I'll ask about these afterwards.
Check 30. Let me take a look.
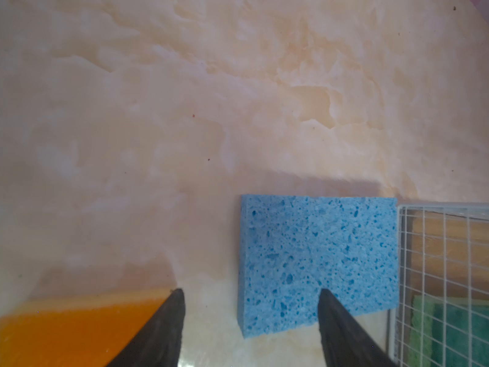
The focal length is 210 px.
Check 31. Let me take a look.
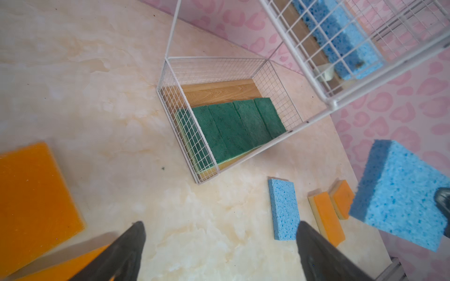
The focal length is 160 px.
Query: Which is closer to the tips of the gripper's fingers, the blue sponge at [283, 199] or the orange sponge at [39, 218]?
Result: the orange sponge
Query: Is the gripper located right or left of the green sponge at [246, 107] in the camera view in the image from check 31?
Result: left
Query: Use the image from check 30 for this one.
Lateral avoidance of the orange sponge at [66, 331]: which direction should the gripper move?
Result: right
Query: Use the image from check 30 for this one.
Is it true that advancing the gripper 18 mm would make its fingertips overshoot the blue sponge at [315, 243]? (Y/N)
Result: N
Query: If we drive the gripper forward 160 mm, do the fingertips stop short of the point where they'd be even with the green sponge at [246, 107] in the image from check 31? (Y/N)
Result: Y
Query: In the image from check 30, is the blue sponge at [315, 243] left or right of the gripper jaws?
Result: right
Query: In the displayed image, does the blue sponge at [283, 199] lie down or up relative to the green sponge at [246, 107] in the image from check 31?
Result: down
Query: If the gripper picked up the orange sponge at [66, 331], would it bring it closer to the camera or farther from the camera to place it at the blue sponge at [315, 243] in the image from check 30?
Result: farther
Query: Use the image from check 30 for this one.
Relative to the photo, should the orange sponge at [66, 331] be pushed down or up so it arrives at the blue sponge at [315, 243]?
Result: up
